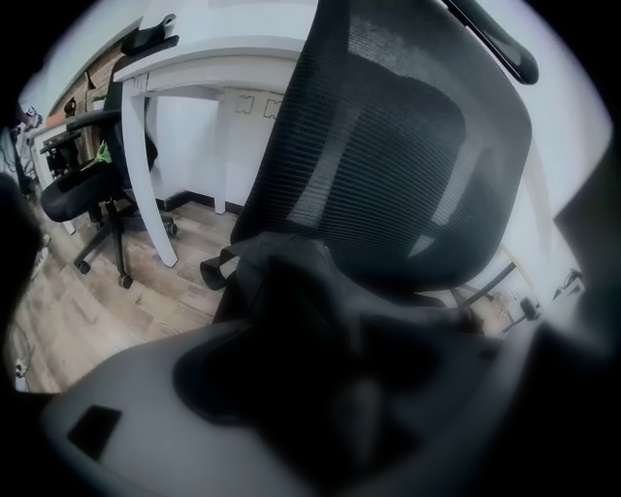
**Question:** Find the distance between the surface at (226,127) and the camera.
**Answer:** 0.557 meters or so.

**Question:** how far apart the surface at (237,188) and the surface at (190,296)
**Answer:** Around 0.640 meters.

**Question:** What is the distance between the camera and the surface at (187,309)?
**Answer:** I'd estimate 0.463 meters.

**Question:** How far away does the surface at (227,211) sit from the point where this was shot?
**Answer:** Approximately 0.915 meters.

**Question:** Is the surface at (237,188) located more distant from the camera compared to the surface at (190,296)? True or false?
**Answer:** true

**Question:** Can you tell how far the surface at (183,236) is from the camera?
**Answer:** 0.680 meters.

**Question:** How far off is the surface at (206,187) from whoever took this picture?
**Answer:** Looks like 0.804 meters.

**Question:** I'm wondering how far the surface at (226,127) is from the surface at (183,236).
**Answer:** I'd say 0.632 meters.

